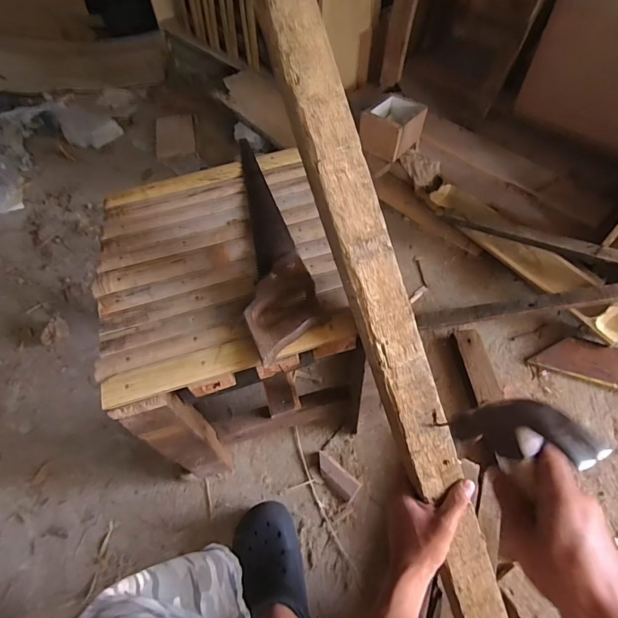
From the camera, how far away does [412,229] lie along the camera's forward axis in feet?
3.523

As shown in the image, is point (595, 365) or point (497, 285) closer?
point (595, 365)

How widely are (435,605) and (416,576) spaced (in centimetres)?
25.9

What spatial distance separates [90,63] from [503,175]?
1.726 m

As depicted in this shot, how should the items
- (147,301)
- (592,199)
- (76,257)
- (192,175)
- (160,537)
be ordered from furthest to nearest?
(76,257) → (592,199) → (160,537) → (192,175) → (147,301)

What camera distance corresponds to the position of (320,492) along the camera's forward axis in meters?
0.749

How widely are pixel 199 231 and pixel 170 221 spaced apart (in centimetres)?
5.3

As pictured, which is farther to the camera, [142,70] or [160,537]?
[142,70]

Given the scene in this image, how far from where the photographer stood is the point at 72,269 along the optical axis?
3.595 feet

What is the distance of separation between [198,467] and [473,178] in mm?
991

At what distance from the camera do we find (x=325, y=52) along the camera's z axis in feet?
1.310

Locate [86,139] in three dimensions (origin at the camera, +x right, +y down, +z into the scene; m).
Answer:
(-0.778, -0.593, 1.386)

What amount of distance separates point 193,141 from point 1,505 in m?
1.132

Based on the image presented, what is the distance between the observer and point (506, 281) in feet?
3.146

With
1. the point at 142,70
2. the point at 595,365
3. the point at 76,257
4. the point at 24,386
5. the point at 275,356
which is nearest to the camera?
the point at 275,356

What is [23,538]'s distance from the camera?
72.3 cm

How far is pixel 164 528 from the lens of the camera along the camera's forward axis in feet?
2.377

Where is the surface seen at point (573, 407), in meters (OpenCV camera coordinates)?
(0.530, 0.198, 0.793)

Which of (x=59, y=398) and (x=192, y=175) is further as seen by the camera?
(x=59, y=398)

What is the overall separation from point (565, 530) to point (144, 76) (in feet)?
6.372

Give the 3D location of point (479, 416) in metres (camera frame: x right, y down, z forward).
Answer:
(0.159, 0.100, 0.369)

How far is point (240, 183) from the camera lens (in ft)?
2.073

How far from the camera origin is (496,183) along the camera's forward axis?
1.073 metres
